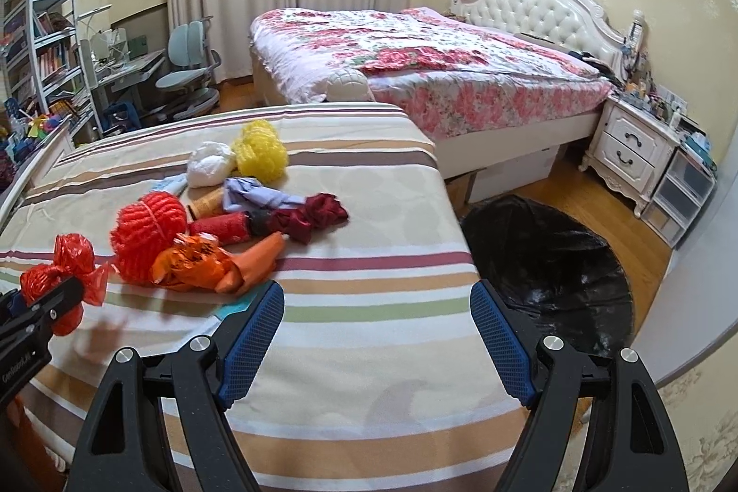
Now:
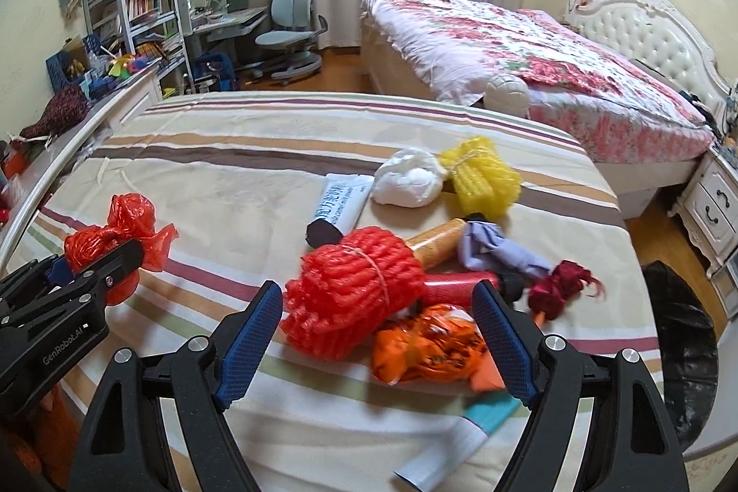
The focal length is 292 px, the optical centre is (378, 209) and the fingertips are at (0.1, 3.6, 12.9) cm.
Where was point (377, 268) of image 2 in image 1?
[150, 211]
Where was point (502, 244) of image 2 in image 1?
[253, 190]
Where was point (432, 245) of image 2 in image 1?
[207, 202]
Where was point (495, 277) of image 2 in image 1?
[244, 214]
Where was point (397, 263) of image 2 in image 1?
[163, 206]
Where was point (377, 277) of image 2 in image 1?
[150, 217]
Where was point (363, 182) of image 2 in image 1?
[183, 176]
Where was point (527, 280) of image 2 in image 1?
[274, 213]
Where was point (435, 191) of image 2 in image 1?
[223, 169]
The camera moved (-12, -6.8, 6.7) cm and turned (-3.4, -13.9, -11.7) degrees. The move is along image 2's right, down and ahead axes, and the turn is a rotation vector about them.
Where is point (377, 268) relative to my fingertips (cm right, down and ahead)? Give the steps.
In image 1: (150, 211)
Lens distortion: too large to triangulate
Depth ≈ 13.7 cm
Right of the camera = (x - centre x) × depth / focal length = (377 - 378) × 13.7 / 292 = 0.0 cm
Down from the camera = (y - centre y) × depth / focal length = (268 - 209) × 13.7 / 292 = 2.8 cm
From the fingertips = (right, down, depth) - fingertips = (0.0, 2.8, 13.7) - (0.1, 3.6, 12.9) = (-0.1, -0.8, 0.8) cm
Between the fingers? maybe
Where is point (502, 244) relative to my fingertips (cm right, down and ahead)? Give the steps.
In image 1: (253, 190)
Lens distortion: too large to triangulate
Depth ≈ 17.7 cm
Right of the camera ≈ 8.1 cm
Down from the camera ≈ 2.3 cm
From the fingertips = (right, down, depth) - fingertips = (8.1, 2.3, 17.7) - (0.1, 3.6, 12.9) = (8.0, -1.3, 4.8) cm
Between the fingers? no
